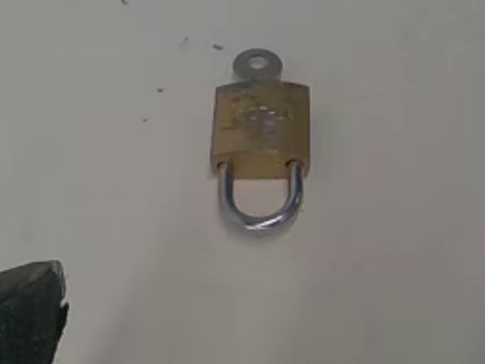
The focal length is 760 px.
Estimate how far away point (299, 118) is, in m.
0.170
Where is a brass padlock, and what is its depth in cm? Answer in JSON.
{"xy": [262, 114], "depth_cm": 16.9}
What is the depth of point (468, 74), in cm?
17.8
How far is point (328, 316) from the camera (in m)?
0.147
